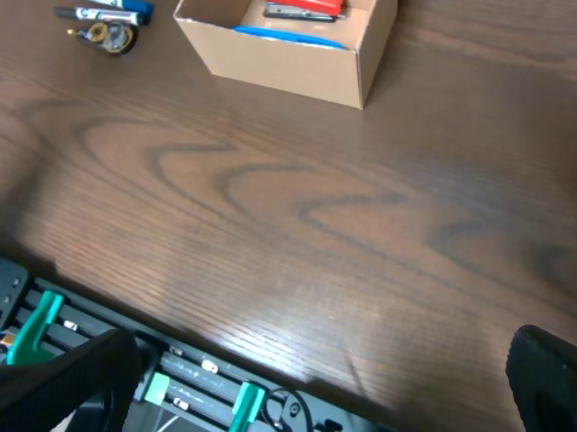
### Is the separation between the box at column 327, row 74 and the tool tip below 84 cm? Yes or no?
yes

